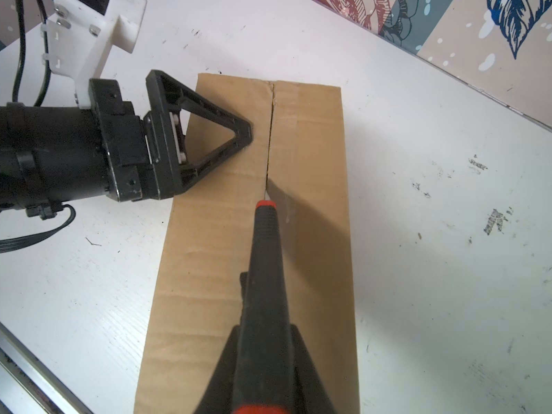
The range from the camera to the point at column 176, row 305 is 14.6cm.
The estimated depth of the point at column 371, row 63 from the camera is 44.5cm.
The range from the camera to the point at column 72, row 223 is 30.4cm.
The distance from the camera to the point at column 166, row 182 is 13.5cm.
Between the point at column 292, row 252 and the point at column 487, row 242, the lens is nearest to the point at column 292, row 252.
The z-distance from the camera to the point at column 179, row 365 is 13.7cm.
